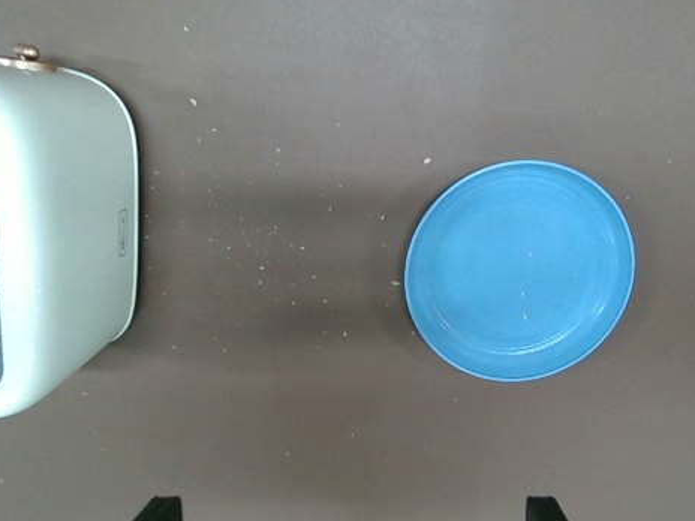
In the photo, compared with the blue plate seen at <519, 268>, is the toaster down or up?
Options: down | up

up

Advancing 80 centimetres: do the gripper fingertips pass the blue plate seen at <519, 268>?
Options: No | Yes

Yes

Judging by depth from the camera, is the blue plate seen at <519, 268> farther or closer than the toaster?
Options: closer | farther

farther

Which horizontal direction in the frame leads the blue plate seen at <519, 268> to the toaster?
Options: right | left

left

